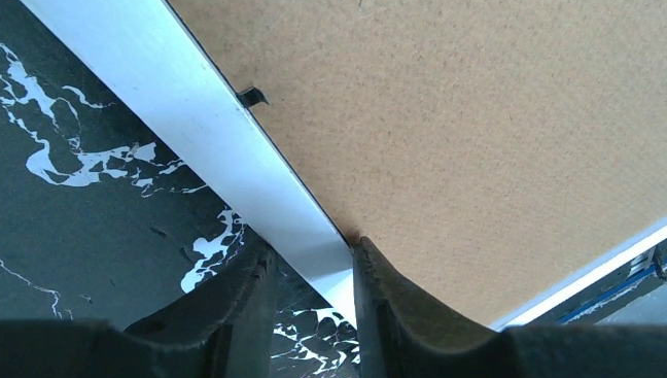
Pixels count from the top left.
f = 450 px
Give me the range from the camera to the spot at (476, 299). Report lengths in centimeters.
22.9cm
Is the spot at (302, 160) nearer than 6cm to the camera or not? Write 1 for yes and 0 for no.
0
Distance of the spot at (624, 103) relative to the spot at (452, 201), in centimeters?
7.6cm
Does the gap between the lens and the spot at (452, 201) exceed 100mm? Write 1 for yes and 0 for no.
1
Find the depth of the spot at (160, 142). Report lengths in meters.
0.121m
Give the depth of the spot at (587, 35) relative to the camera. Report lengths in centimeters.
14.1cm
